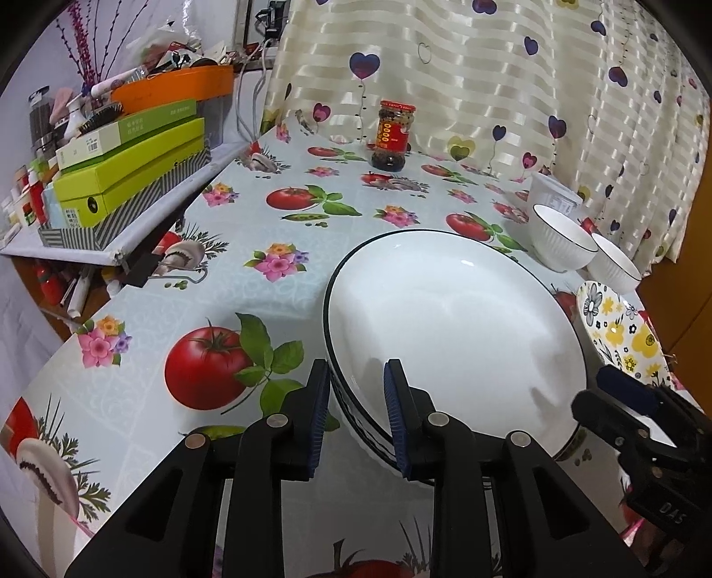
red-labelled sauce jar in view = yes
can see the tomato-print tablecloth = yes
